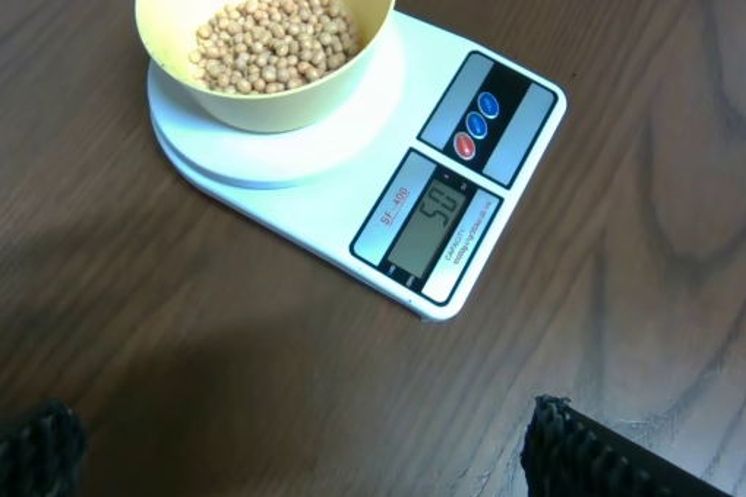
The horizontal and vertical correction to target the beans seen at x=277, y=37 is 2 cm to the left and 7 cm up.
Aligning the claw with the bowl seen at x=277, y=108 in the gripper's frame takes 1 cm to the left and 4 cm up.
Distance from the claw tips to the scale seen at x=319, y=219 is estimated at 16 cm.
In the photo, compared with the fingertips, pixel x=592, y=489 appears lower.
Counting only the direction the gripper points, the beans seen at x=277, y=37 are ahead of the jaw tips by 21 cm.
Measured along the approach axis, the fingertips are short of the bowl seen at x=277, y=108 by 15 cm.
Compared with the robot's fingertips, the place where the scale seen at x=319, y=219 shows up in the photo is higher.
